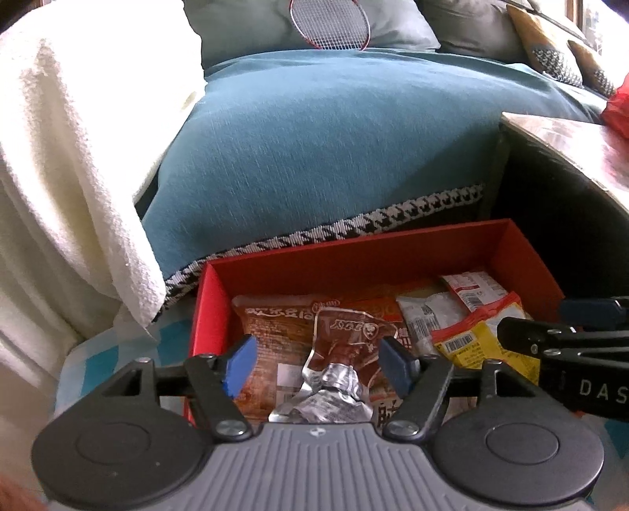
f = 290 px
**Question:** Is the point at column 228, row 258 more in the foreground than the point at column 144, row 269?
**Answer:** nope

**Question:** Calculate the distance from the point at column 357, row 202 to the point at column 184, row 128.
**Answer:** 19cm

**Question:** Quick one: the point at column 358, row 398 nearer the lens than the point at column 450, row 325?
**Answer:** yep

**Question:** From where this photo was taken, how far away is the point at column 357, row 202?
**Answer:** 23cm

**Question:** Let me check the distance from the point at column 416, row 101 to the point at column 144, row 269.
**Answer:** 27cm

